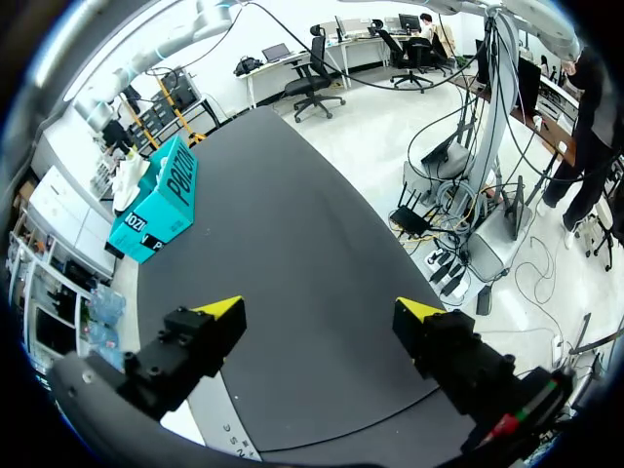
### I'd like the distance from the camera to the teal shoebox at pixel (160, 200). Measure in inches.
~16.0 in.

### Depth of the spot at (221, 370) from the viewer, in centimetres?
~28.5 cm.

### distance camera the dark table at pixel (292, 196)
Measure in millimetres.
~462 mm.

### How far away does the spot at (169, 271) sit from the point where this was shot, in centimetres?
~44.6 cm.

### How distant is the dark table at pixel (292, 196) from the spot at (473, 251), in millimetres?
~865 mm.

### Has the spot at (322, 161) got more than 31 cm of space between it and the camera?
Yes.

